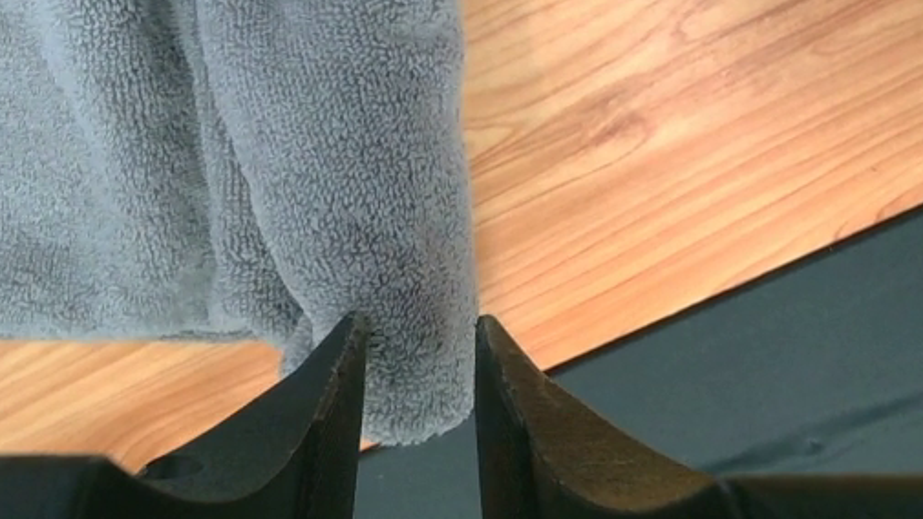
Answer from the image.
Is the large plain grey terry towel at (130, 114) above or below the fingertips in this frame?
The large plain grey terry towel at (130, 114) appears above the fingertips in the frame.
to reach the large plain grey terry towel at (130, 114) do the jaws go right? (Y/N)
N
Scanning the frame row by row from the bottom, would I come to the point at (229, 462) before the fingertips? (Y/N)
Y.
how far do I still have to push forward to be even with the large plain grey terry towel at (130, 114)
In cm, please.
I'd say 4.7 cm.
